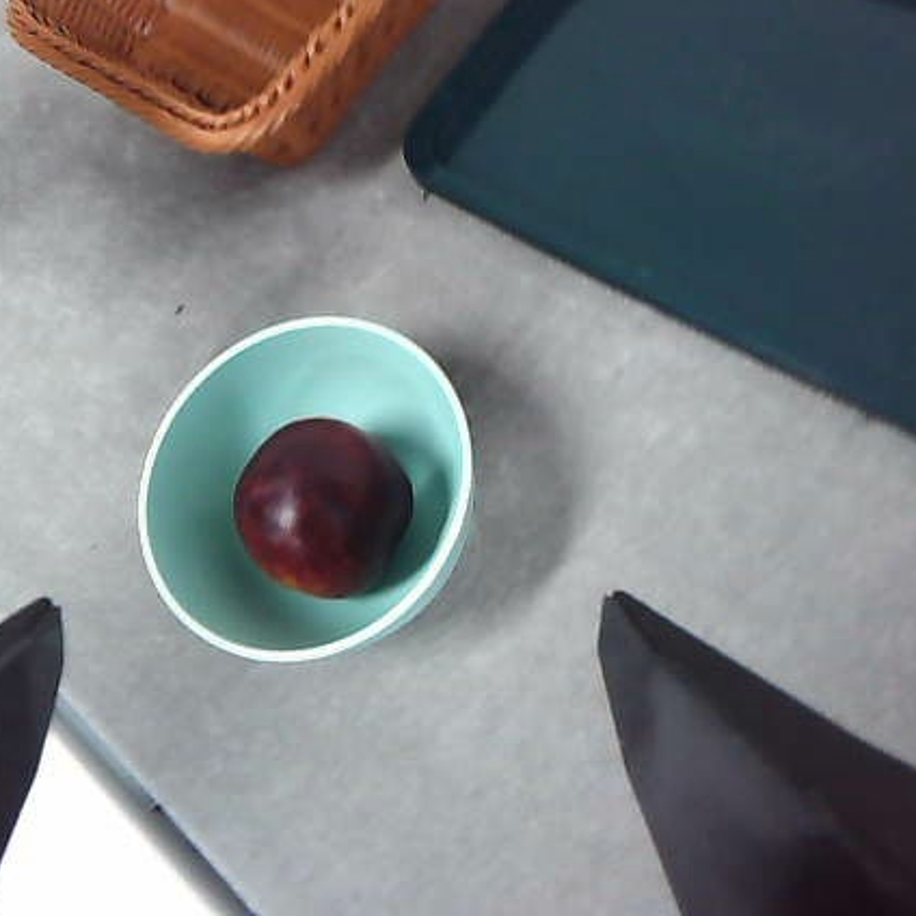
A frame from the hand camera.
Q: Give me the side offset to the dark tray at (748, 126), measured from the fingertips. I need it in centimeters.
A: 15.8 cm to the right
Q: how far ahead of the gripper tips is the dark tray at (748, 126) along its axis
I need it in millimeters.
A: 278 mm
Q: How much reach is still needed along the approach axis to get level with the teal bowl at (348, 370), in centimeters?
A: 22.2 cm
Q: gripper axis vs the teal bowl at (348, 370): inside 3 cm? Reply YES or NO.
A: NO
